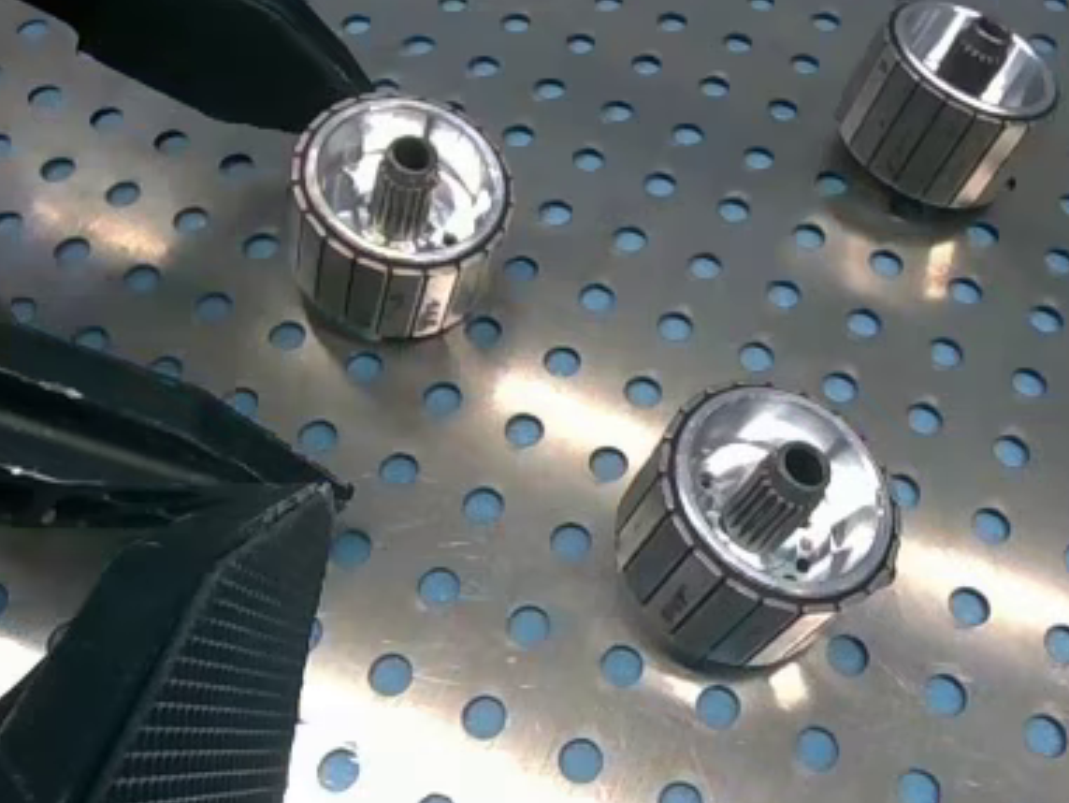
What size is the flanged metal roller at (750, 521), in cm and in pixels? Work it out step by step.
True span ≈ 4.4 cm
Edges: (640, 605), (859, 439)
Span in pixels = sqrt((859 - 640)^2 + (605 - 439)^2) = 275 px
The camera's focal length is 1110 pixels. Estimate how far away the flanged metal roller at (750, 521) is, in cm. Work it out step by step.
Distance from the camera = focal length * true span / span in pixels = 1110 * 4.4 / 275 = 17.8 cm
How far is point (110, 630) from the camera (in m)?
0.07
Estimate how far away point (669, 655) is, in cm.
18.1
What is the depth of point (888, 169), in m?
0.23
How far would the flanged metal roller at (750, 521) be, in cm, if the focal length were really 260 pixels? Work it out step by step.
Distance from the camera = focal length * true span / span in pixels = 260 * 4.4 / 275 = 4.2 cm
